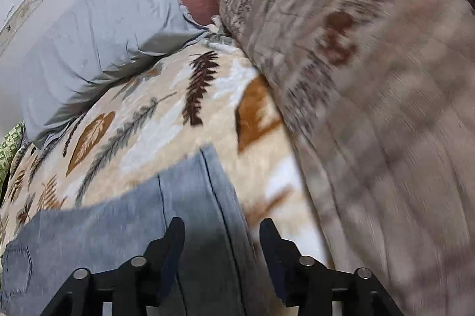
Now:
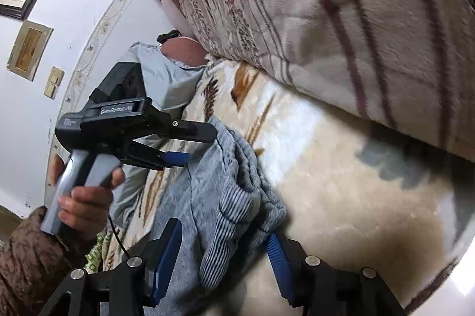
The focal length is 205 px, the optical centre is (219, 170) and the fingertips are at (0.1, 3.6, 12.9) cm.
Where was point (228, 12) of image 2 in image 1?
[307, 50]
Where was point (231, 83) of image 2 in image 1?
[237, 92]
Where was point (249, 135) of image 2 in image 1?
[248, 212]
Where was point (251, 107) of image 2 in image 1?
[258, 173]
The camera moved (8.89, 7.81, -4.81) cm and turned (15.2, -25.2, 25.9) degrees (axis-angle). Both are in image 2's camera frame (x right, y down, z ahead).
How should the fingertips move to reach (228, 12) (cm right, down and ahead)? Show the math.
Same point in image 1: (307, 50)
Lens distortion: noticeable, but triangulation still works here
Without the rotation = (307, 50) rotated by (-15.2, 25.2, -25.9) degrees = (352, 45)
Parallax in x = 352 − 228 = 124 px
Pixels from centre = 352 − 219 = 133 px
Depth = (focal length × move right − pixels from centre × move ahead) / parallax = (205 × 8.89 − 133 × (-4.81)) / 124 = (1822.45 − (-639.73)) / 124 = 2462.18 / 124 = 19.9 cm
Right of the camera ≈ 1.1 cm
Down from the camera ≈ -19.7 cm
From the fingertips = (right, down, depth) − fingertips = (1.1, -19.7, 19.9) − (0.1, 3.6, 12.9) = (1.0, -23.3, 7.0) cm
Would closing now pinch that exact spot? no
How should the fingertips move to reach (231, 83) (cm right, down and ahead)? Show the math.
Same point in image 1: (237, 92)
Lens distortion: small
Without the rotation = (237, 92) rotated by (-15.2, 25.2, -25.9) degrees = (303, 123)
Parallax in x = 303 − 231 = 72 px
Pixels from centre = 303 − 219 = 84 px
Depth = (focal length × move right − pixels from centre × move ahead) / parallax = (205 × 8.89 − 84 × (-4.81)) / 72 = (1822.45 − (-404.04)) / 72 = 2226.49 / 72 = 30.9 cm
Right of the camera ≈ 1.9 cm
Down from the camera ≈ -14.0 cm
From the fingertips = (right, down, depth) − fingertips = (1.9, -14.0, 30.9) − (0.1, 3.6, 12.9) = (1.8, -17.6, 18.0) cm
Would closing now pinch that exact spot? no
